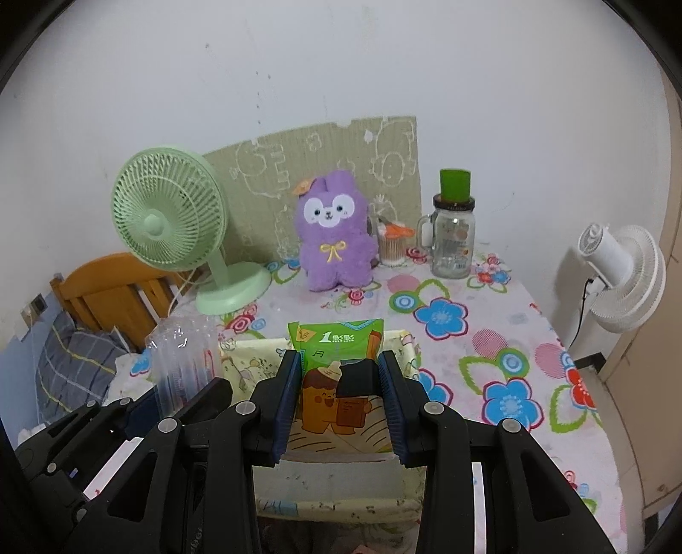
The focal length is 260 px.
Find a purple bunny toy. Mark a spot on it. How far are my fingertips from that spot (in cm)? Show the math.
Where the fingertips would meet: at (341, 364), depth ≈ 12.9 cm
Purple bunny toy: at (335, 232), depth ≈ 43.1 cm
Ahead = object depth - fingertip depth = 43.1 - 12.9 = 30.2 cm
Right of the fingertips ≈ -0.8 cm
Down from the fingertips ≈ -13.5 cm
Distance = sqrt(ahead^2 + right^2 + down^2) = sqrt(30.2^2 + (-0.8)^2 + (-13.5)^2) = 33.1 cm
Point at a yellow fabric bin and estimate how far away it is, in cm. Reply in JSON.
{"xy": [405, 354], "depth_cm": 21.1}
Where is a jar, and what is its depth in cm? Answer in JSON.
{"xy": [452, 243], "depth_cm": 39.7}
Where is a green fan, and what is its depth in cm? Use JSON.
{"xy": [166, 222], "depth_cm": 30.8}
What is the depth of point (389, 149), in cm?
44.8
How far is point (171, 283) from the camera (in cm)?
64.6
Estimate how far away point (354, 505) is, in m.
0.114
